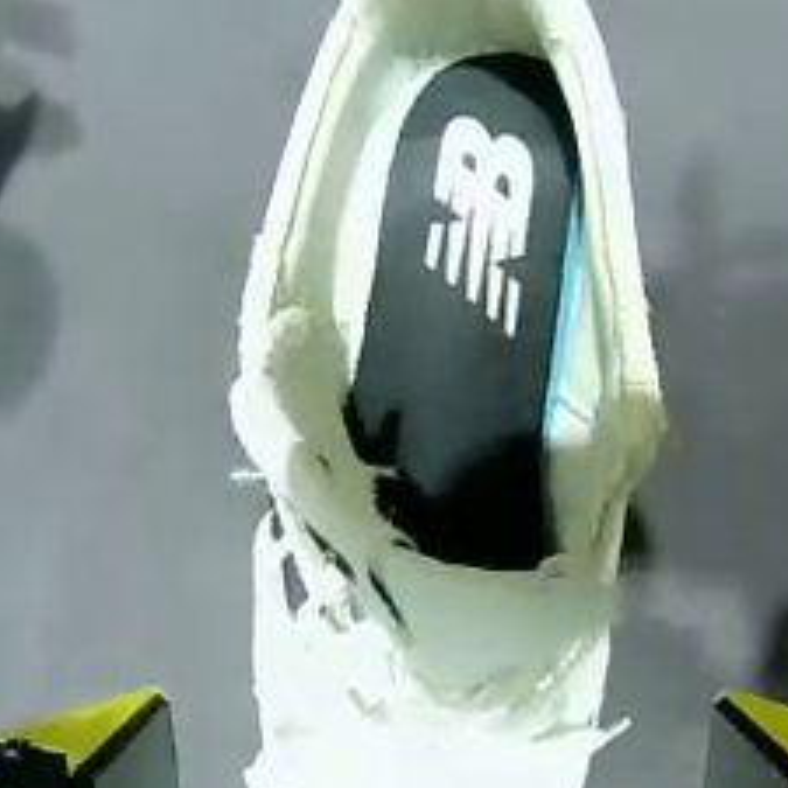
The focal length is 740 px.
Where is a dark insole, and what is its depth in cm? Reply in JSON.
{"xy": [474, 285], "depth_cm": 19.8}
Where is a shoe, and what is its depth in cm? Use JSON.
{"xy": [443, 404], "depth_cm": 20.0}
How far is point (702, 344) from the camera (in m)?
0.237
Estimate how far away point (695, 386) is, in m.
0.238
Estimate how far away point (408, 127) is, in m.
0.196
